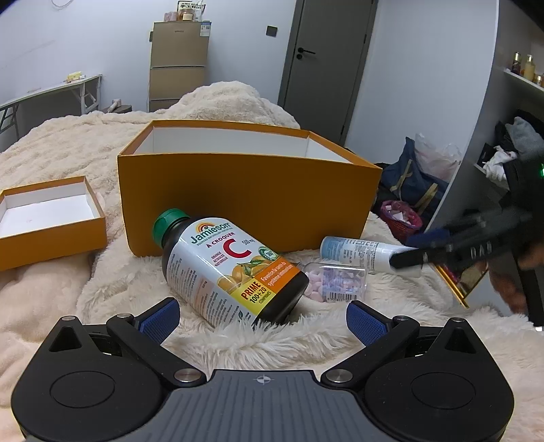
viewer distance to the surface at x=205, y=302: 158 millimeters
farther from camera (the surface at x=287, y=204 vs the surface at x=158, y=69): The surface at x=158, y=69
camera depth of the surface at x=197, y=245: 161 millimeters
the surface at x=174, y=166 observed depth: 186 millimeters
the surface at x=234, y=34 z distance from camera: 1480 millimeters
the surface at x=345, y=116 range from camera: 2086 millimeters
